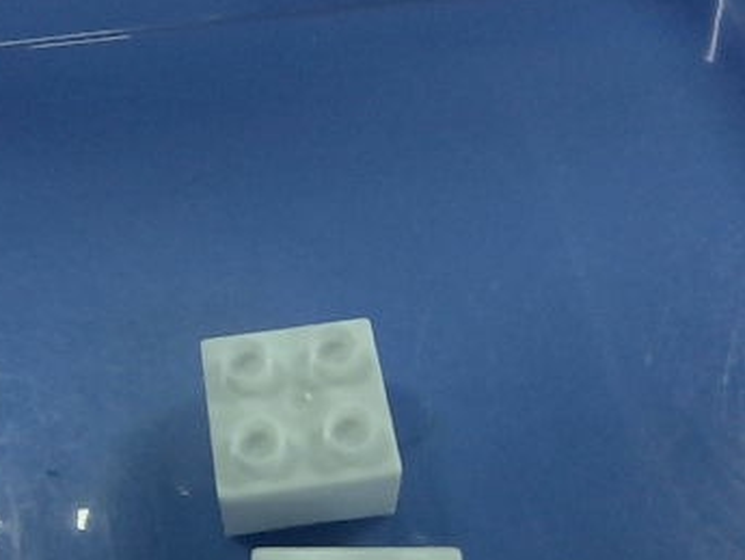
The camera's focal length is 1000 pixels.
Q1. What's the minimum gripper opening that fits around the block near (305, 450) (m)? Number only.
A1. 0.031

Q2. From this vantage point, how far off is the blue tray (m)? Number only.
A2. 0.238

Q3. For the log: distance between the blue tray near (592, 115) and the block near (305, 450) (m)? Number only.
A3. 0.120

